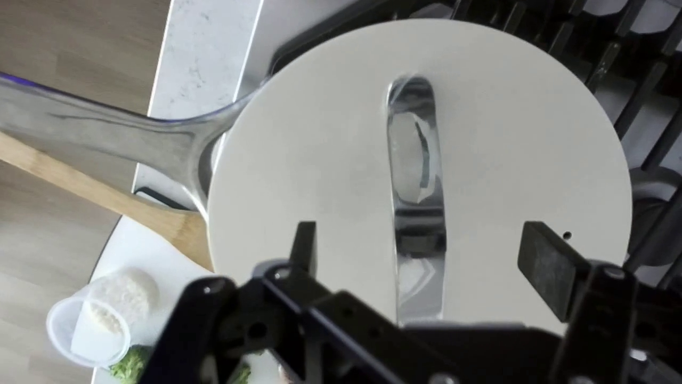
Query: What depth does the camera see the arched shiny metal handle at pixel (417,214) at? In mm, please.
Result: 168mm
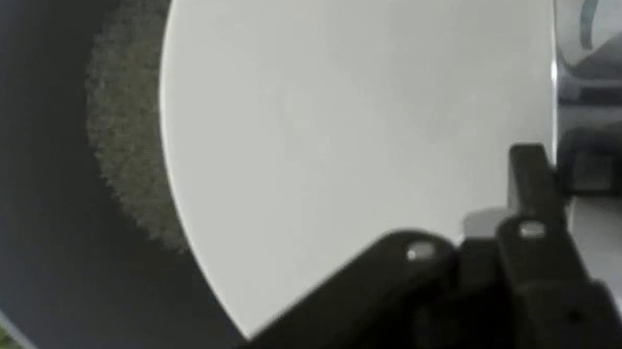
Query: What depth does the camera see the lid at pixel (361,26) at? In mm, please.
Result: 173mm
